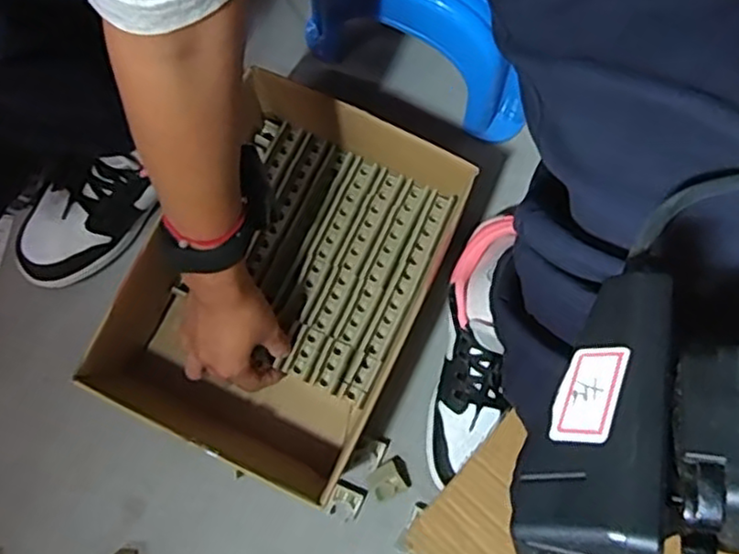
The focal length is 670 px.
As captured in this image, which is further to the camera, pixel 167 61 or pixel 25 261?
pixel 25 261

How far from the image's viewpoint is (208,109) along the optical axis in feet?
1.167

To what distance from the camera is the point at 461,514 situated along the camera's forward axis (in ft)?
1.648

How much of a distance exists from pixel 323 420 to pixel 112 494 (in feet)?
0.659

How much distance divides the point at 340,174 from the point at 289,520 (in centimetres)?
32.3

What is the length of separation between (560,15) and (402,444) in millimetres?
432

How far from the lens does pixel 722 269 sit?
0.674 feet

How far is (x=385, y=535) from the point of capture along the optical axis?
63.9 cm

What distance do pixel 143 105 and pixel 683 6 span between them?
0.260m

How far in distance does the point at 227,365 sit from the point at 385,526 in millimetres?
220

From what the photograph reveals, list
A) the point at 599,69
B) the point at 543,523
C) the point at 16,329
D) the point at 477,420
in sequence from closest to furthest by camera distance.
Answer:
the point at 543,523 < the point at 599,69 < the point at 477,420 < the point at 16,329

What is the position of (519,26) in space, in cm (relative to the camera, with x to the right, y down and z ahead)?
(8.3, -13.9, 35.9)

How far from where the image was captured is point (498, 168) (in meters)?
0.681

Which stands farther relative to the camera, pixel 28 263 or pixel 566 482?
pixel 28 263

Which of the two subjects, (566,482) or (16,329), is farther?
(16,329)

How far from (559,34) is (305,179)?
0.367 metres

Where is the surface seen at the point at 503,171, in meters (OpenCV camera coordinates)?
(0.137, -0.109, 0.680)

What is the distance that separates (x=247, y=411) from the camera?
0.644m

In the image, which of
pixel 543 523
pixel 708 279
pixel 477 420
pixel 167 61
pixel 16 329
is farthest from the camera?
pixel 16 329

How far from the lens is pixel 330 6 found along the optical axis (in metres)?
0.611

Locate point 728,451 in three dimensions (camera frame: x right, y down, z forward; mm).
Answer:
(69, 33, 132)

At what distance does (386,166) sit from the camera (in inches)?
25.34

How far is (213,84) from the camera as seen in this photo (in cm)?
34.3
